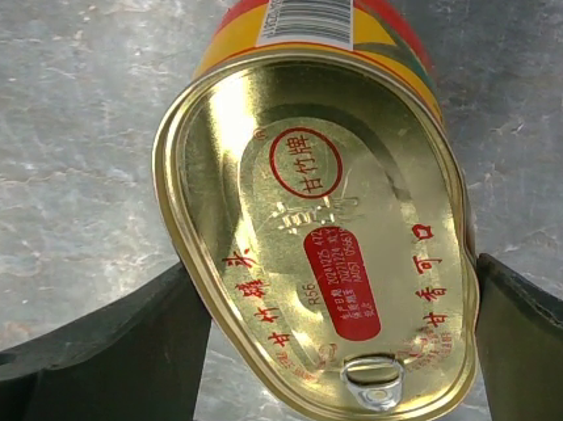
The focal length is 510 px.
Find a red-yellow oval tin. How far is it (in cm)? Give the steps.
Position in the image: (320, 226)
Edges: (176, 251), (459, 169)
Size in the image = √((459 − 176)² + (251 − 169)²) = 295 px
True size ≈ 6.7 cm
Distance from the camera = focal length × true size / size in the image = 510 × 6.7 / 295 = 11.6 cm
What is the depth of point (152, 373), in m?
0.101
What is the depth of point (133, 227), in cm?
24.2
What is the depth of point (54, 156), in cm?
22.4
